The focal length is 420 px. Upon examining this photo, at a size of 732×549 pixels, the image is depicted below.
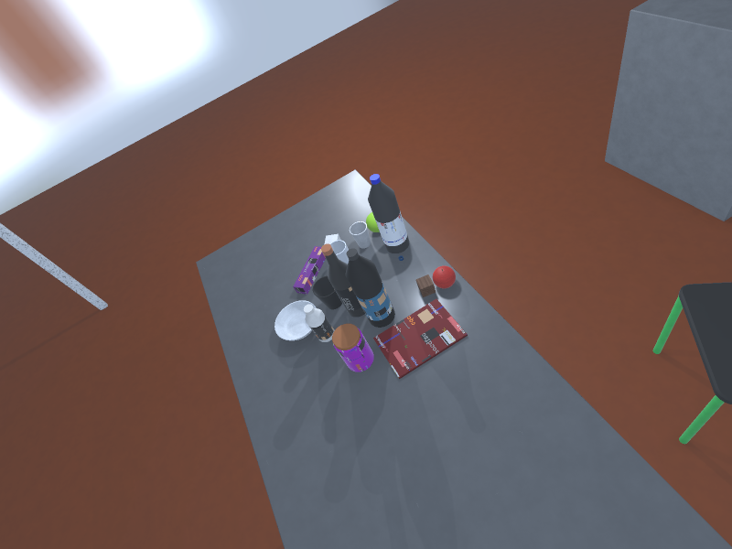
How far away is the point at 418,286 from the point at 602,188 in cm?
176.4

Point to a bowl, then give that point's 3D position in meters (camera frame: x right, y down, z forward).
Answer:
[293, 321], at (-0.248, 0.160, 1.427)

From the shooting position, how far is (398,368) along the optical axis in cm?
120.0

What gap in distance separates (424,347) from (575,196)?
1813 mm

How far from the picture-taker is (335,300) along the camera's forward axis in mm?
1374

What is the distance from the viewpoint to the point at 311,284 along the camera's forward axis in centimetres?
150.7

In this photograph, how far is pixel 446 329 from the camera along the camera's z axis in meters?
1.233

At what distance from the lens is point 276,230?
5.799 ft

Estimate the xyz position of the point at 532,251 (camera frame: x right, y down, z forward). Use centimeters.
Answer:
(93.6, -13.1, 234.8)

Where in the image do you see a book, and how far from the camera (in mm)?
(419, 338), 1241 mm

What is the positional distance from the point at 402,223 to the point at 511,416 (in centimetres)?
68.7

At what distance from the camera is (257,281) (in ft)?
5.272

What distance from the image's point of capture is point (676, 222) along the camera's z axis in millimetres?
2198

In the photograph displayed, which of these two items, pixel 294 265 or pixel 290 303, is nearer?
pixel 290 303

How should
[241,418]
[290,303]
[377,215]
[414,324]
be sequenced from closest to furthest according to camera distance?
[414,324], [377,215], [290,303], [241,418]

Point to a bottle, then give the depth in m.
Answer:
(341,283), 1.229 m

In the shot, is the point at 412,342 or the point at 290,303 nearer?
the point at 412,342

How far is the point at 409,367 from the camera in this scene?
1192 mm

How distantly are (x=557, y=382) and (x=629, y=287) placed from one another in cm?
129.3

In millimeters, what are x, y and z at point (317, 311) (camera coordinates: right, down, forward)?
(-145, 112, 1263)
